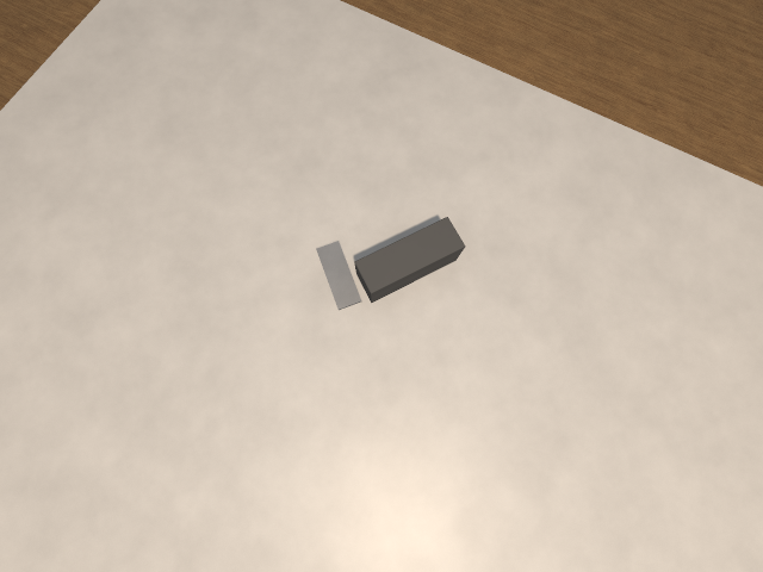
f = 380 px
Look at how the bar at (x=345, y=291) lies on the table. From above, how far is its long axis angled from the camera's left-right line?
About 69 degrees.
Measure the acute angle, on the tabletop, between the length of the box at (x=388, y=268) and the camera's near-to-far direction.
About 59 degrees.
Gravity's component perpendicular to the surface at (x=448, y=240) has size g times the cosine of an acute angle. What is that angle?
About 0 degrees.
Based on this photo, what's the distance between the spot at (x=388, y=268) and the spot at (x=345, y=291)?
About 6.6 cm.
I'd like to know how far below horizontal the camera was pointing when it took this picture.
About 76 degrees.
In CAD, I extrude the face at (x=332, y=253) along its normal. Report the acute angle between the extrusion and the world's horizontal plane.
About 90 degrees.
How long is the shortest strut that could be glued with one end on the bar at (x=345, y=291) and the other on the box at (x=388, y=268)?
About 0.5 cm.
